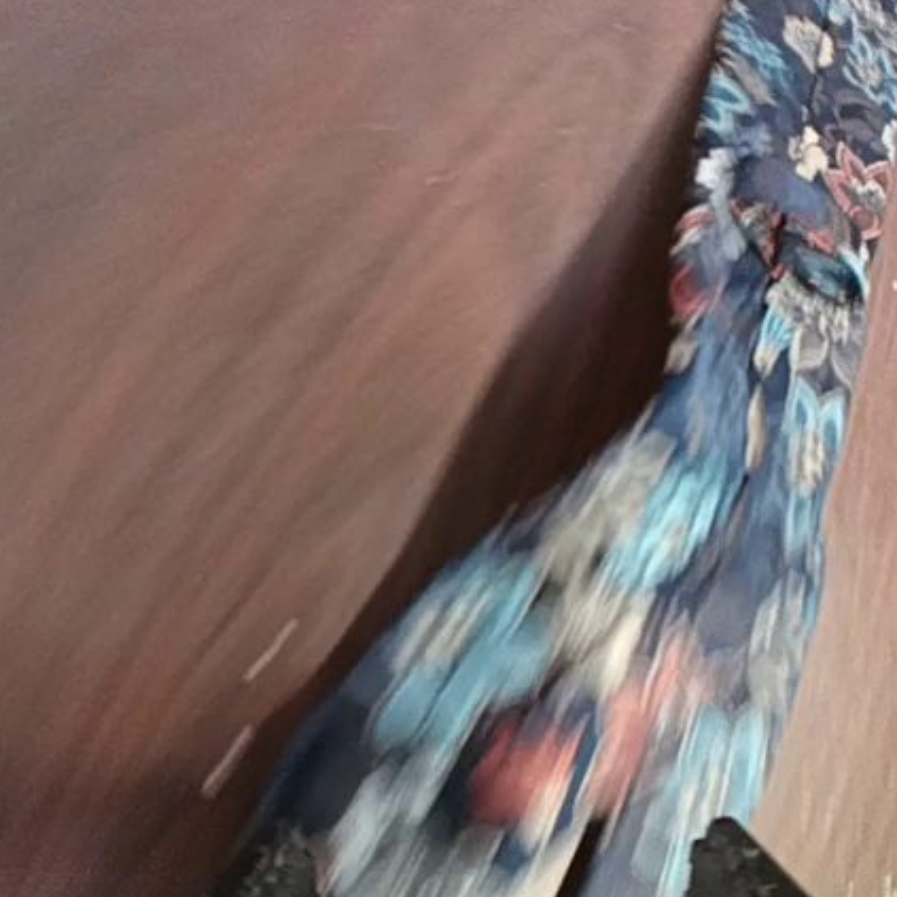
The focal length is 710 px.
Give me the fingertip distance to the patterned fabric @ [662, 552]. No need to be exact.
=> 6 cm
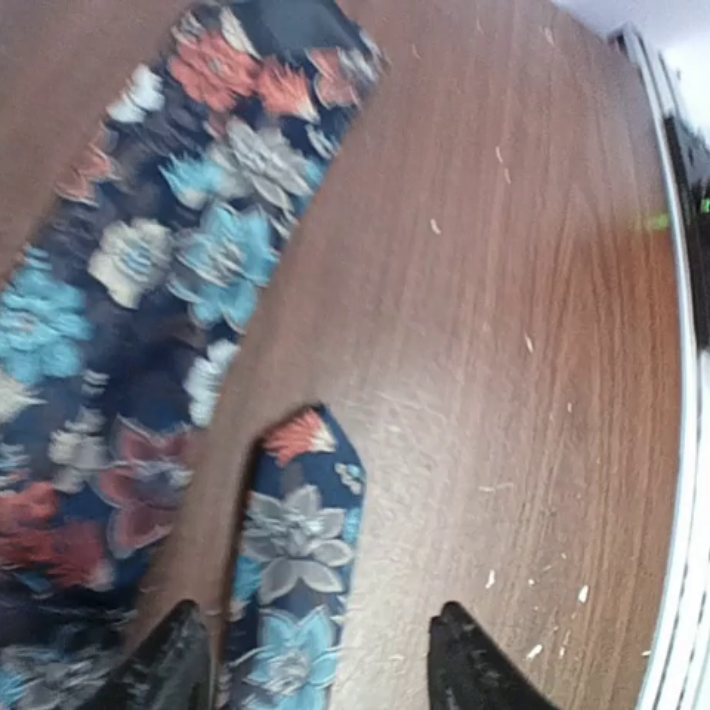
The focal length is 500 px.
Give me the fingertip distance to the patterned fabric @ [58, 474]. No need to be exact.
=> 8 cm
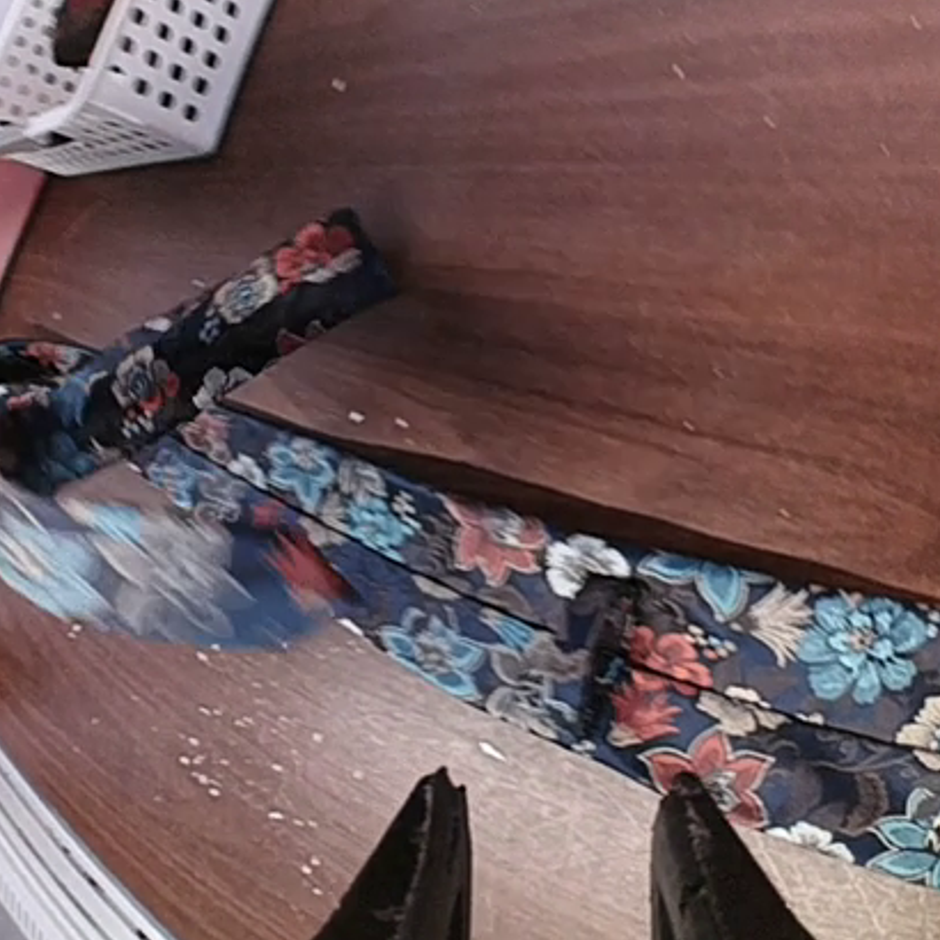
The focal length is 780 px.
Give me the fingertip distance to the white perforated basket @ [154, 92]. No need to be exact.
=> 35 cm
